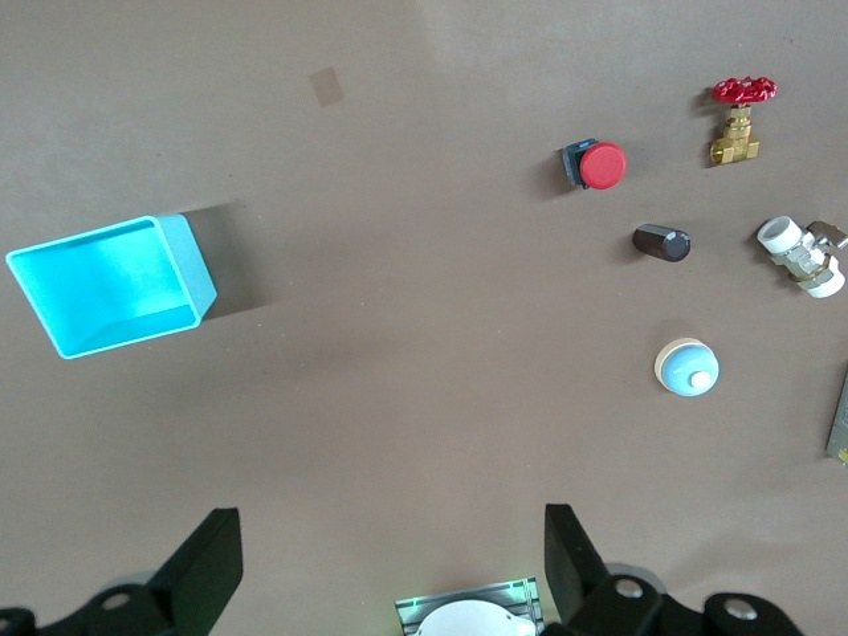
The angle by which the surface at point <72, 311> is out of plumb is 4°.
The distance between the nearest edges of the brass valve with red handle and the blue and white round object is 18.5 cm.
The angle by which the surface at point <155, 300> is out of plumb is 88°.
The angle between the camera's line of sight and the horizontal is 70°.
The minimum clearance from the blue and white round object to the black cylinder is 11.4 cm.
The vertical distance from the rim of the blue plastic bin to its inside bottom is 6.9 cm.
